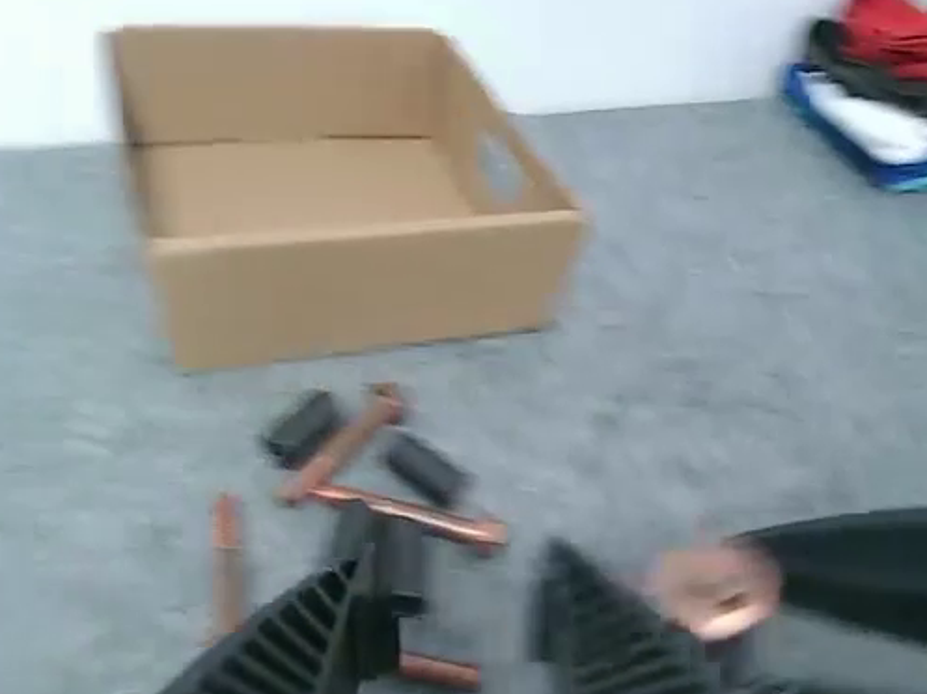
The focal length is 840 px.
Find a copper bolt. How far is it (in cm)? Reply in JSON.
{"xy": [383, 409], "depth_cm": 35.9}
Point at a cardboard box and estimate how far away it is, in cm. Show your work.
Position in the image: (342, 198)
Endpoints: (136, 202), (532, 152)
Span in the image = sqrt((532 - 136)**2 + (202 - 152)**2) = 399 px
Actual span ~ 20.5 cm
Distance from the camera = focal length * actual span / span in the image = 840 * 20.5 / 399 = 43.2 cm
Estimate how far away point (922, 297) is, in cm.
51.3
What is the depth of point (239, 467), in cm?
34.1
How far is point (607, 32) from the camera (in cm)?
57.1
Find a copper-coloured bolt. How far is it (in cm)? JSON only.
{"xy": [454, 676], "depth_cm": 28.8}
